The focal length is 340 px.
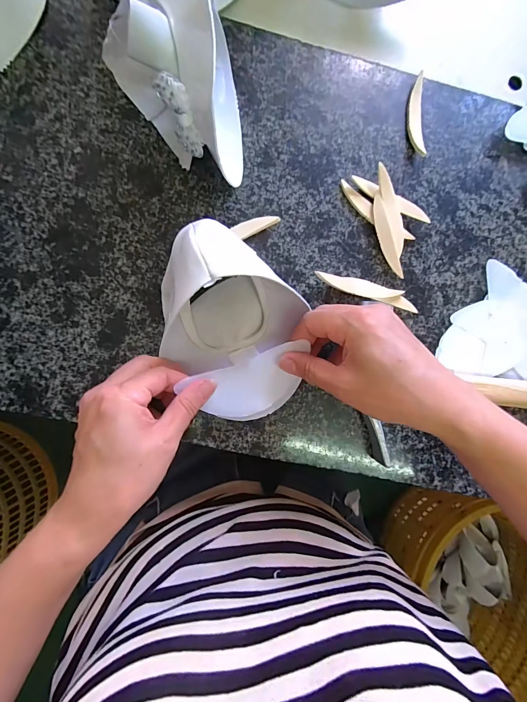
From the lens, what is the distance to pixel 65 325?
28.9cm

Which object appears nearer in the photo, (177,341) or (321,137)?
(177,341)

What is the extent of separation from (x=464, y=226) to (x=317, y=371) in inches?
8.57

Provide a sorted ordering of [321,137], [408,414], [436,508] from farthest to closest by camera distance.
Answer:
[436,508]
[321,137]
[408,414]

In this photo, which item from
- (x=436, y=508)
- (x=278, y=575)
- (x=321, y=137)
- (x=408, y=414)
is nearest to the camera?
(x=408, y=414)

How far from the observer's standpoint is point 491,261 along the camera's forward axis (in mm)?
324

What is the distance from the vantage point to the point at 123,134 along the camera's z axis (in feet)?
0.967

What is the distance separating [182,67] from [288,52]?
0.139 m

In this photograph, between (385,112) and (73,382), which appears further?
(385,112)

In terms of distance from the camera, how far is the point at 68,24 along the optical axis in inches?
11.40

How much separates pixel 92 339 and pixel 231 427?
0.469 feet

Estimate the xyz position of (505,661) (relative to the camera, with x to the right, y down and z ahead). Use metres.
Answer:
(0.658, 0.843, 0.914)

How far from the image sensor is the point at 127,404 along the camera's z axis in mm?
221

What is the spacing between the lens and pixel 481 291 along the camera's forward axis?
0.325 m

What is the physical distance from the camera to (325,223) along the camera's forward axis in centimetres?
31.3

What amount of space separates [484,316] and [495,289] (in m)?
0.028

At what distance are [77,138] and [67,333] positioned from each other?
168 mm

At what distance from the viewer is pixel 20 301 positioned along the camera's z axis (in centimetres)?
28.4

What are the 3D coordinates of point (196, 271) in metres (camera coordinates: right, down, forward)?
(-0.045, -0.053, 0.225)

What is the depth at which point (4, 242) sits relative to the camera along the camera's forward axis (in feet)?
0.931

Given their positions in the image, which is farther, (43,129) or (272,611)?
(43,129)

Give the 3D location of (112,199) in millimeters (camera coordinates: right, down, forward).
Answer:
(-132, -132, 293)

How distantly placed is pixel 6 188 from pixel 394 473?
1.388ft
